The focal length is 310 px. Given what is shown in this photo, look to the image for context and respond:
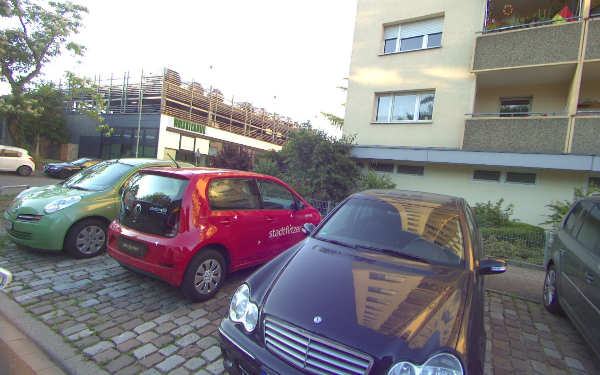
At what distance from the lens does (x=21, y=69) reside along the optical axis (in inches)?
839

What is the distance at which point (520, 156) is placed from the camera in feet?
31.6

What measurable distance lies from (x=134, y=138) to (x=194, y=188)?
29.9 metres

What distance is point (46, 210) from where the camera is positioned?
4444 millimetres

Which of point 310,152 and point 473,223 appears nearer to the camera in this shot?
point 473,223

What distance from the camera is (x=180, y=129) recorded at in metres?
29.0

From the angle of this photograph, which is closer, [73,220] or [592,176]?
[73,220]

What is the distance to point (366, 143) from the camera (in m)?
13.2

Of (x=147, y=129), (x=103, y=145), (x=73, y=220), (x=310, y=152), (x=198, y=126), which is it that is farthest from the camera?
(x=103, y=145)

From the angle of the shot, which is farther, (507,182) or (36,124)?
(36,124)

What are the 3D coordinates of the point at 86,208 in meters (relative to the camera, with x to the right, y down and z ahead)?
(-3.21, 0.19, 4.61)

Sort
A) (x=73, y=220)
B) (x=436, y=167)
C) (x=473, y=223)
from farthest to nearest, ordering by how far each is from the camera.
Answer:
(x=436, y=167) → (x=73, y=220) → (x=473, y=223)

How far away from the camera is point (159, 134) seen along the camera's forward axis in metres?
27.3

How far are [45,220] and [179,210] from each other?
2.54 meters

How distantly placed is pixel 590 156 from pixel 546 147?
109cm

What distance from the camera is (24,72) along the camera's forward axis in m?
22.0

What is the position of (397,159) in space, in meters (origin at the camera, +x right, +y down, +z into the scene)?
(3.67, -1.34, 11.71)

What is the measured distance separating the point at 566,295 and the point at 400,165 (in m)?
9.10

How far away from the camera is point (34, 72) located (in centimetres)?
2038

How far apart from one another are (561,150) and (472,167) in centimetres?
249

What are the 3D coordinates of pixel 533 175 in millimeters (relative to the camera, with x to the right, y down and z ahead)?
(7613, -637, 10115)

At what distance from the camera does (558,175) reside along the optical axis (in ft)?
31.8

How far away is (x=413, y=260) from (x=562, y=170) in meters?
8.50
